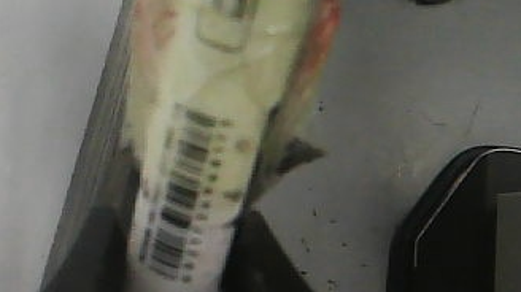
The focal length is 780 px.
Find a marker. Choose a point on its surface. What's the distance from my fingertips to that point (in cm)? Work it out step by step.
Where the fingertips would meet: at (173, 266), depth ~ 11.6 cm
Marker: at (235, 8), depth ~ 8.3 cm
Ahead = object depth - fingertip depth = 8.3 - 11.6 = -3.3 cm
Right of the fingertips ~ 0.7 cm
Down from the fingertips ~ -3.7 cm
Straight-line distance = sqrt(ahead**2 + right**2 + down**2) = sqrt((-3.3)**2 + 0.7**2 + (-3.7)**2) = 5.0 cm
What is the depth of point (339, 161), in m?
1.09
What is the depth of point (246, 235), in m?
0.10
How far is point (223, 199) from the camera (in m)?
0.09
